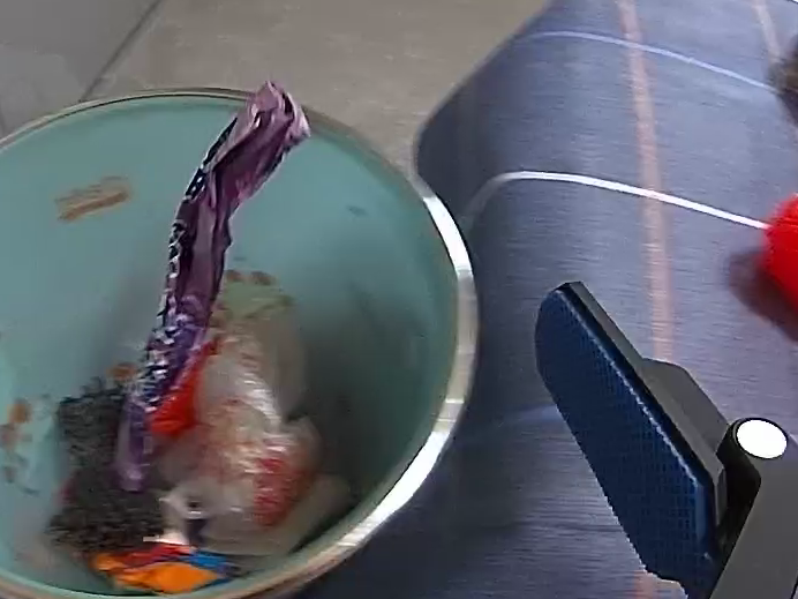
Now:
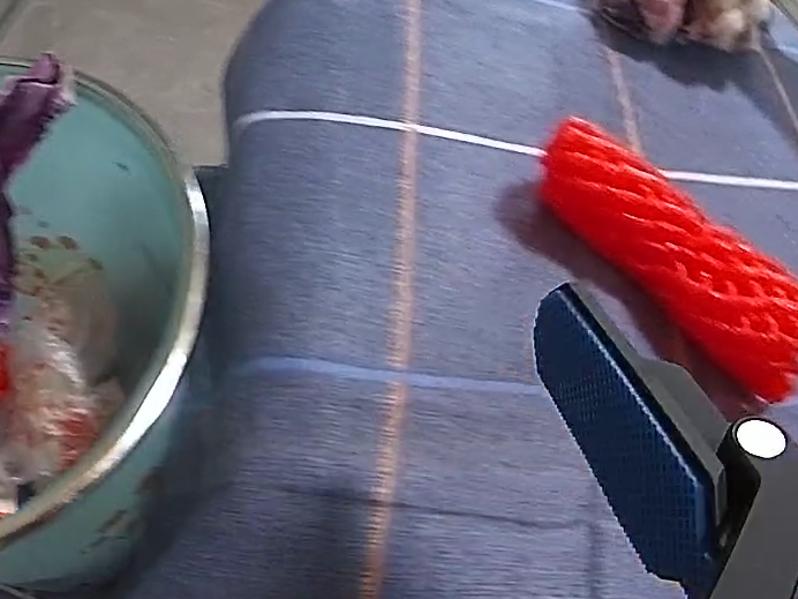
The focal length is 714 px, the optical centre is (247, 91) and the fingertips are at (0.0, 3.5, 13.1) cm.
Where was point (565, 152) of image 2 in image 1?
[793, 226]
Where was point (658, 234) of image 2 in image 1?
out of view
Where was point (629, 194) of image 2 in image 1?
out of view
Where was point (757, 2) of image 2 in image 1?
out of view
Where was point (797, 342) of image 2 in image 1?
out of view
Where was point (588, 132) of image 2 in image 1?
out of view
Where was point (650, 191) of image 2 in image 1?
out of view
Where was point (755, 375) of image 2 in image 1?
out of view
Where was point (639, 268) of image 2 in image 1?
out of view
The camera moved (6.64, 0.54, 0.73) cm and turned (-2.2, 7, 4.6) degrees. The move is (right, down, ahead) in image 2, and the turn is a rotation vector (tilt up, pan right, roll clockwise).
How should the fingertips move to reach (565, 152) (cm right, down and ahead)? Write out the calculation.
Match in image 1: (793, 226)
Lens distortion: too large to triangulate
Depth ≈ 19.7 cm
Right of the camera ≈ 9.5 cm
Down from the camera ≈ 1.8 cm
From the fingertips = (right, down, depth) − fingertips = (9.5, 1.8, 19.7) − (0.0, 3.5, 13.1) = (9.5, -1.7, 6.6) cm
If I closed now, would that point be between the fingertips? no
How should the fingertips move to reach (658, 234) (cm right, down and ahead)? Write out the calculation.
Match in image 1: out of view, so can't triangulate
Depth ≈ 18.0 cm
Right of the camera ≈ 12.0 cm
Down from the camera ≈ 4.1 cm
From the fingertips = (right, down, depth) − fingertips = (12.0, 4.1, 18.0) − (0.0, 3.5, 13.1) = (12.0, 0.6, 4.9) cm
If I closed now, would that point be between the fingertips? no
